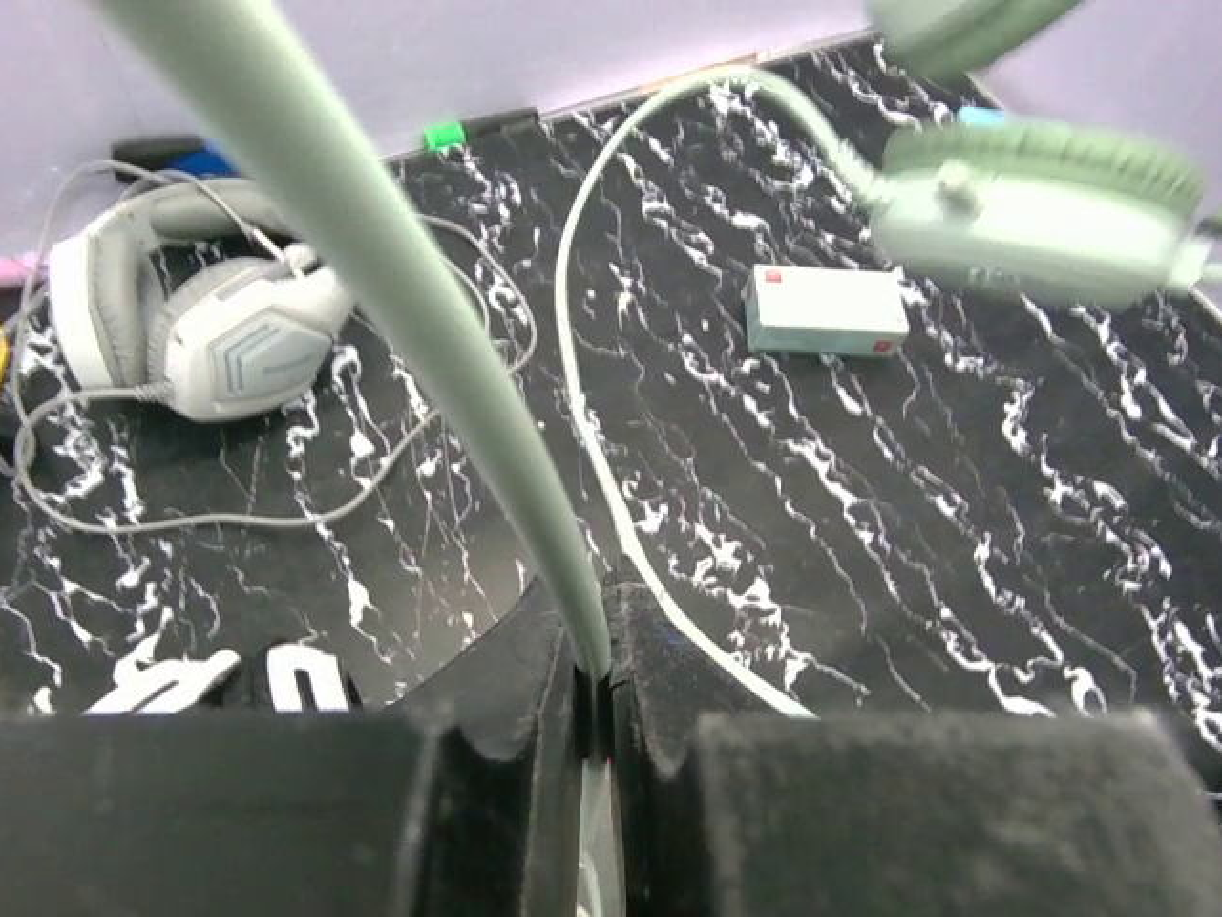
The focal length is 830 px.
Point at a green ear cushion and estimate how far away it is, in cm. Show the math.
Position in the image: (1108, 161)
Edges: (893, 135), (1202, 184)
Size in pixels = √((1202 - 893)² + (184 - 135)²) = 313 px
Real size ≈ 9.5 cm
Distance = focal length · real size / size in pixels = 830 · 9.5 / 313 = 25.2 cm
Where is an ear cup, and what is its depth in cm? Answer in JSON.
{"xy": [226, 272], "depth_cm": 49.7}
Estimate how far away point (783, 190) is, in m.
0.71
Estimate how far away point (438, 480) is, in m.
0.55
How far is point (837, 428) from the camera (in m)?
0.60
